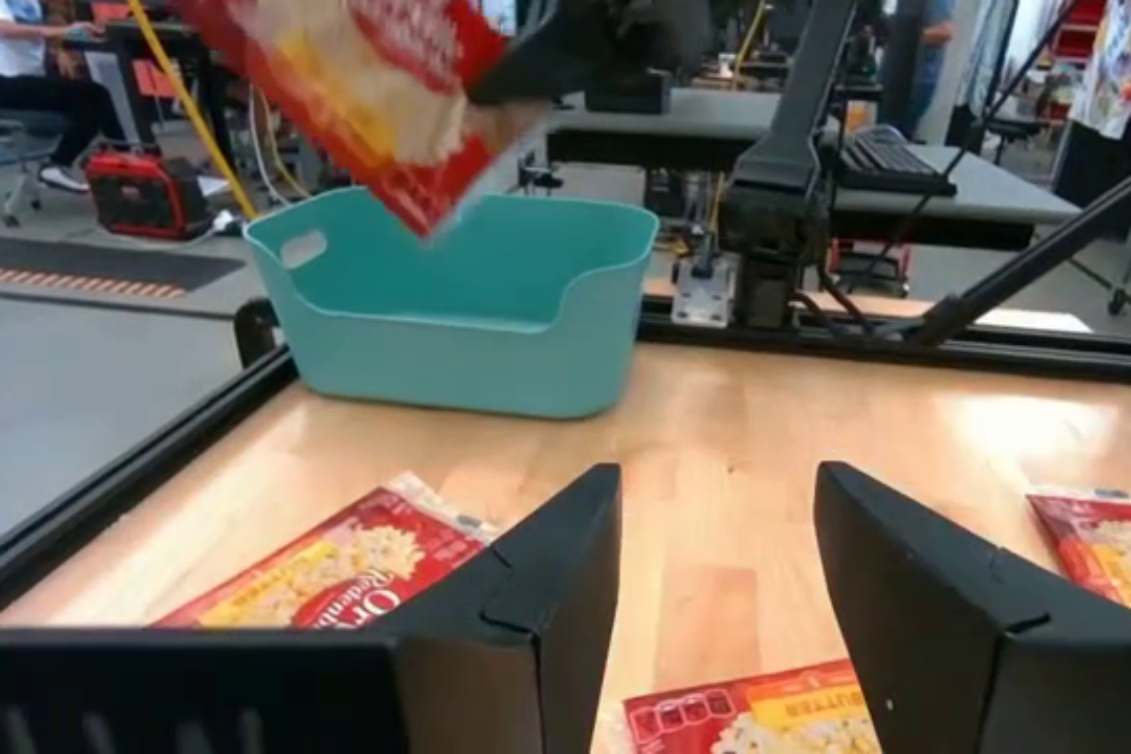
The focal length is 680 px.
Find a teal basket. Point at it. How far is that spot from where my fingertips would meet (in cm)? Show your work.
Where the fingertips would meet: pixel (719, 502), depth: about 11.0 cm
Teal basket: pixel (491, 306), depth: about 60.5 cm
Ahead = object depth - fingertip depth = 60.5 - 11.0 = 49.5 cm
Right of the fingertips: about -15.8 cm
Down from the fingertips: about -8.7 cm
Total distance = sqrt(ahead^2 + right^2 + down^2) = sqrt(49.5^2 + (-15.8)^2 + (-8.7)^2) = 52.7 cm
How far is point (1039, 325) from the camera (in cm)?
66.4
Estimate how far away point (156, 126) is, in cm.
368.6
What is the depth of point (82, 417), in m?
1.899
